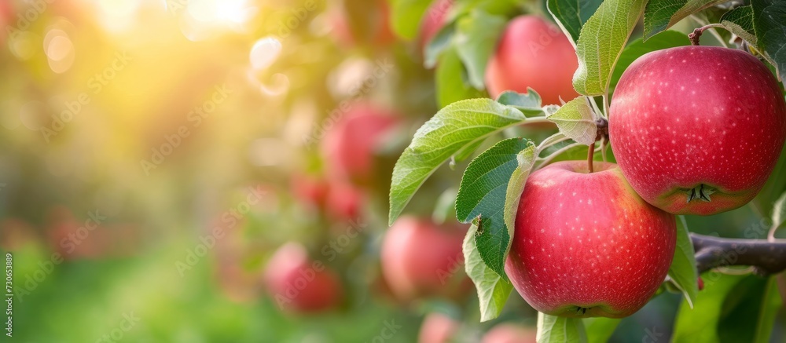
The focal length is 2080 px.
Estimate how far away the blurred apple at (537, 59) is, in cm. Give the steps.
Edges: (487, 65), (577, 65)
Physical size: about 4.6 cm
Apparent size = 577 - 487 = 90 px
Distance = focal length * physical size / apparent size = 2080 * 4.6 / 90 = 106.3 cm
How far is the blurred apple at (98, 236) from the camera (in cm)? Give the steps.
Edges: (46, 229), (134, 248)
Physical size: about 29.9 cm
Apparent size = sqrt((134 - 46)^2 + (248 - 229)^2) = 90 px
Distance = focal length * physical size / apparent size = 2080 * 29.9 / 90 = 691.0 cm
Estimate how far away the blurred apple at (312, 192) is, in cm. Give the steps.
Edges: (291, 187), (328, 187)
Physical size: about 4.1 cm
Apparent size = 328 - 291 = 37 px
Distance = focal length * physical size / apparent size = 2080 * 4.1 / 37 = 230.5 cm
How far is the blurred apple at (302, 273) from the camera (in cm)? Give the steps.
Edges: (264, 281), (339, 281)
Physical size: about 8.4 cm
Apparent size = 339 - 264 = 75 px
Distance = focal length * physical size / apparent size = 2080 * 8.4 / 75 = 233.0 cm
